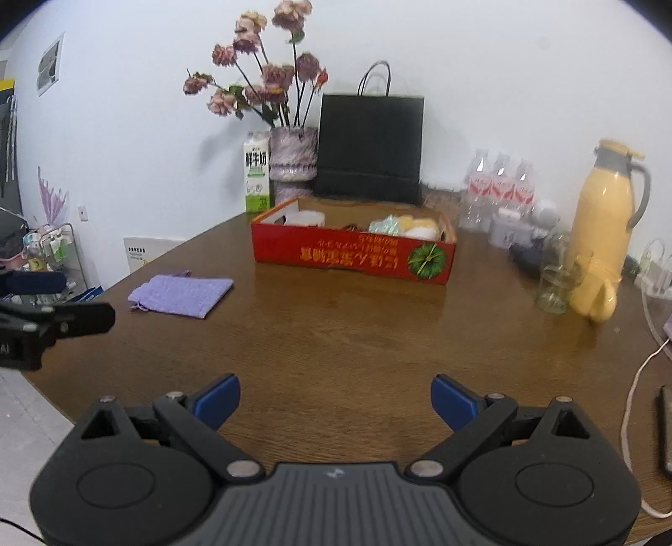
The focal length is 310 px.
As for point x=329, y=367 and point x=395, y=198, the farther away is point x=395, y=198.
Seen from the camera, point x=496, y=415 lies at a depth of 75 mm.
The real-world distance between point x=329, y=367 and point x=395, y=198 is approximately 535 mm.
With point x=420, y=347 set to zero depth, point x=398, y=247 sits at 120 mm.
Point x=522, y=71 lies at roughly 532 mm from the camera.
From where the picture was taken, point x=228, y=237 is about 646 mm away.
